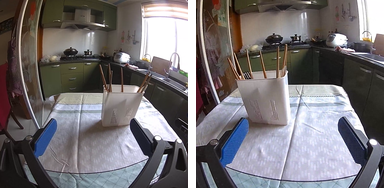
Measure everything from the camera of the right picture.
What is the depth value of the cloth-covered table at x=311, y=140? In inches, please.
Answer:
Approximately 10.7 inches.
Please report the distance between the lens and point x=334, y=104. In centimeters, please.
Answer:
Somewhere near 40.2 centimeters.
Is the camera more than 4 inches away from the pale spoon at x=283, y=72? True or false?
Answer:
true
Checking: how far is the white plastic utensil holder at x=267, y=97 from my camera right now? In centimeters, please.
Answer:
29.6 centimeters, roughly.
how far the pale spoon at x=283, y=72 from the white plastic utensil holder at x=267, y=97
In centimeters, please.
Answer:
roughly 8.4 centimeters
